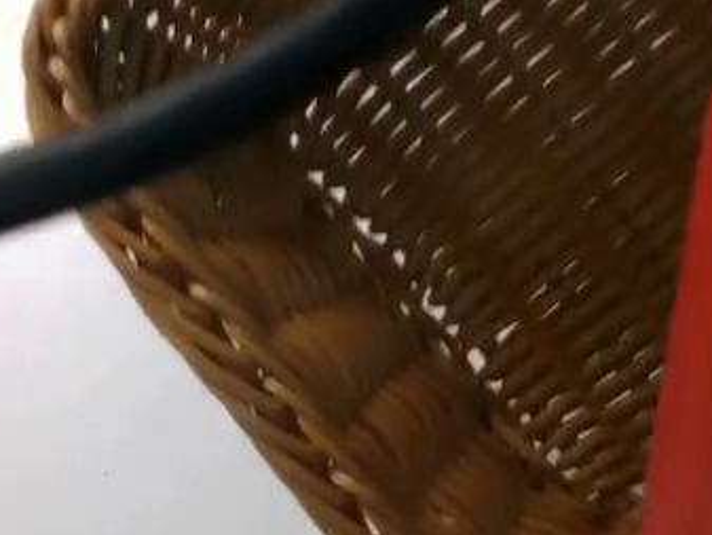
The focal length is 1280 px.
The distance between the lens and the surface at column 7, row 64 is 420 mm.
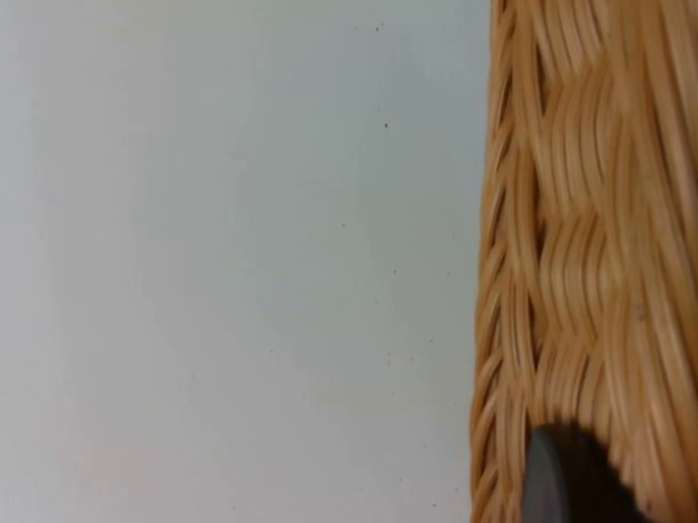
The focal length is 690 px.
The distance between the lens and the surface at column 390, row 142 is 277 mm.
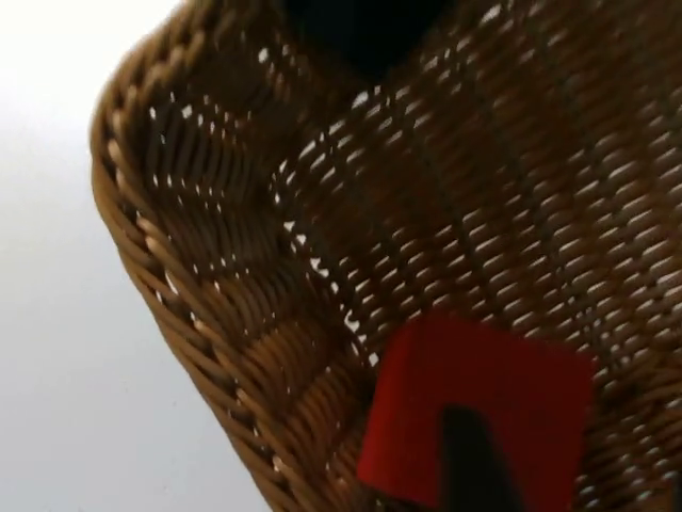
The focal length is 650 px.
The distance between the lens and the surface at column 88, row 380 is 301 mm.
